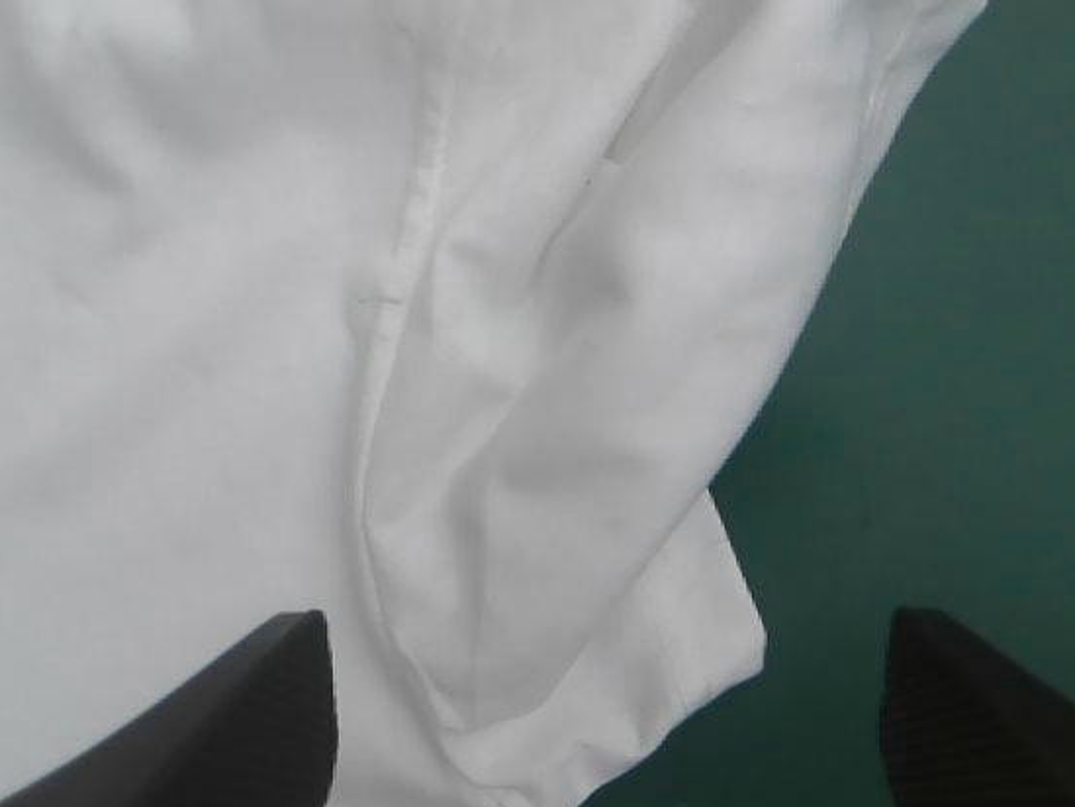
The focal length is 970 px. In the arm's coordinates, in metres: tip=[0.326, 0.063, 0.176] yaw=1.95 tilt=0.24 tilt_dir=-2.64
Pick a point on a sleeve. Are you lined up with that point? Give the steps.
Sleeve: pixel (674, 292)
Where the gripper would land: (608, 537)
Gap right in the image ~ 0.011 m
Gap up in the image ~ 0.050 m
Image right, in the arm's axes = (cos(yaw), sin(yaw)) = (cos(1.95), sin(1.95)) = (-0.370, 0.929)
Image up, in the arm's axes = (-sin(yaw), cos(yaw)) = (-0.929, -0.370)
Move = gap right * image right + gap up * image up = 0.011 * (-0.370, 0.929) + 0.050 * (-0.929, -0.370) = (-0.051, -0.008) m
New position = tip + move = (0.326, 0.063) + (-0.051, -0.008) = (0.275, 0.055) m
Distance to move = sqrt((-0.051)**2 + (-0.008)**2) = 0.052 m
Lined up (within 0.02 m)? 0.052 >= 0.02, so no
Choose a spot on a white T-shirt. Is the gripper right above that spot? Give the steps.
White T-shirt: pixel (386, 314)
Where the gripper would land: (608, 537)
Gap right in the image ~ -0.050 m
Gap up in the image ~ 0.044 m
Image right, in the arm's axes = (cos(yaw), sin(yaw)) = (cos(1.95), sin(1.95)) = (-0.370, 0.929)
Image up, in the arm's axes = (-sin(yaw), cos(yaw)) = (-0.929, -0.370)
Move = gap right * image right + gap up * image up = -0.050 * (-0.370, 0.929) + 0.044 * (-0.929, -0.370) = (-0.022, -0.063) m
New position = tip + move = (0.326, 0.063) + (-0.022, -0.063) = (0.304, 0.000) m
Distance to move = sqrt((-0.022)**2 + (-0.063)**2) = 0.067 m
Lined up (within 0.02 m)? 0.067 >= 0.02, so no
